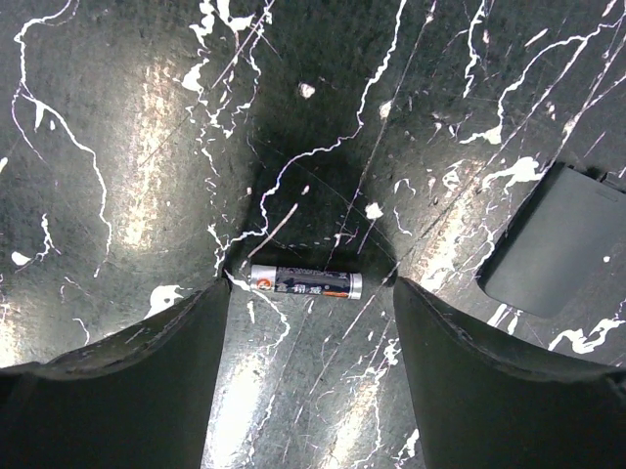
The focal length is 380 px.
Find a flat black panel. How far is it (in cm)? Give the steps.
Position in the image: (553, 244)
Edges: (510, 305), (608, 175)
Apparent span = sqrt((608 - 510)^2 + (305 - 175)^2) = 163 px
Physical span: about 6.0 cm
Distance = focal length * physical span / apparent span = 380 * 6.0 / 163 = 14.0 cm
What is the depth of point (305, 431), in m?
0.188
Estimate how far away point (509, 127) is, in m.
0.132
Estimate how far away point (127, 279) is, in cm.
15.1
